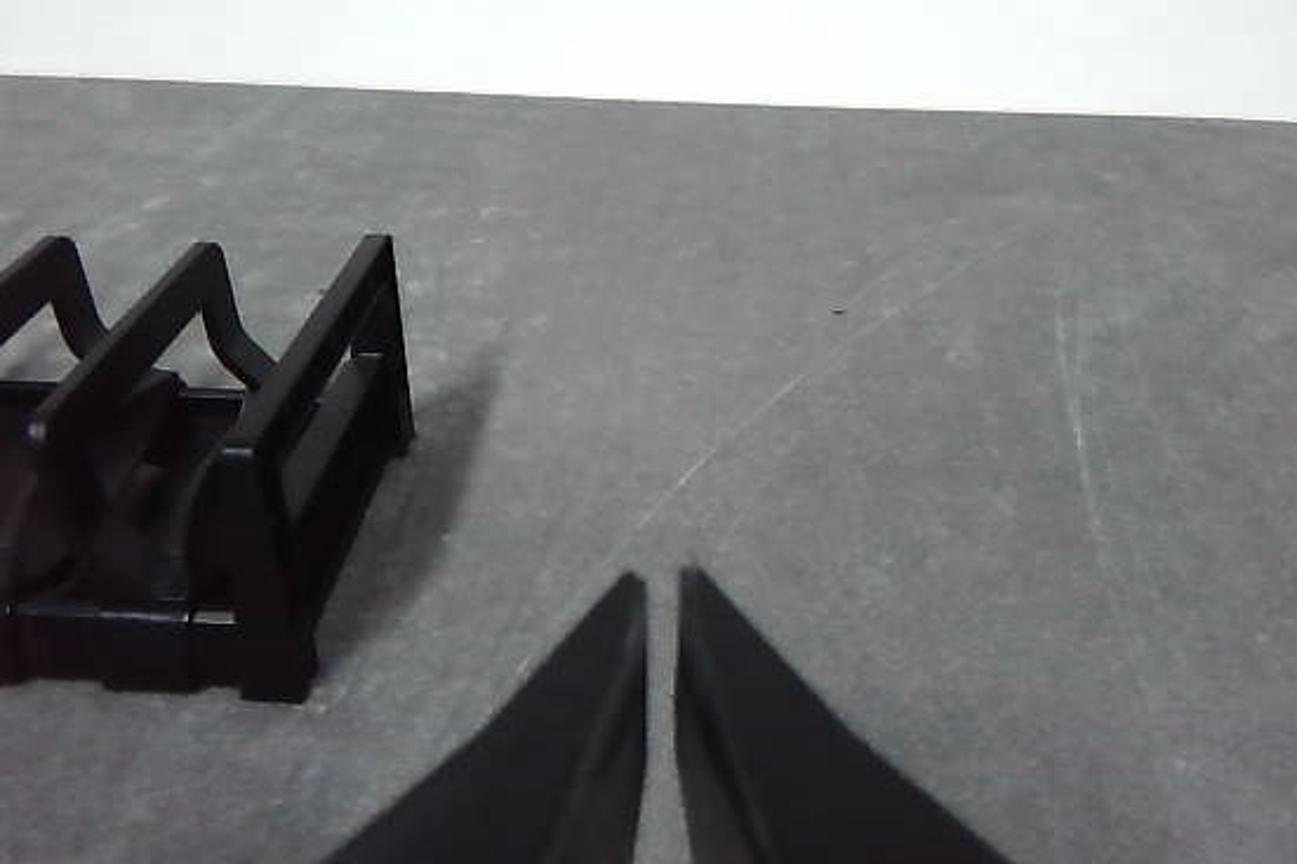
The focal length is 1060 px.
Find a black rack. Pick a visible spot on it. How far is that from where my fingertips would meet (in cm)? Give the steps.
Where the fingertips would meet: at (667, 607), depth ≈ 12.3 cm
Black rack: at (125, 526), depth ≈ 26.7 cm
Forward = object depth - fingertip depth = 26.7 - 12.3 = 14.4 cm
Right of the fingertips ≈ -13.4 cm
Down from the fingertips ≈ 1.4 cm
Distance = √(forward² + right² + down²) = √(14.4² + (-13.4)² + 1.4²) = 19.7 cm
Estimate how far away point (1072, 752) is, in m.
0.266
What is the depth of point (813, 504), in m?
0.349
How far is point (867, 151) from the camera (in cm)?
65.2
